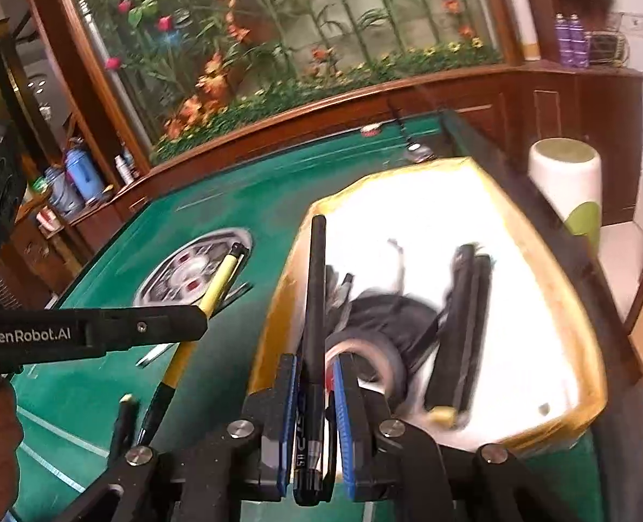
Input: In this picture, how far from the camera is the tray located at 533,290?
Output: 193 millimetres.
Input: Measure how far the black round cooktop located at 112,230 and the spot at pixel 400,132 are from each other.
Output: No black round cooktop in view.
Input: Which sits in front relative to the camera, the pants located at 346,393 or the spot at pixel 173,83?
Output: Not in this picture.
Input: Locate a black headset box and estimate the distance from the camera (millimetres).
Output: Not in frame.
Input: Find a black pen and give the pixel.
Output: 314,290
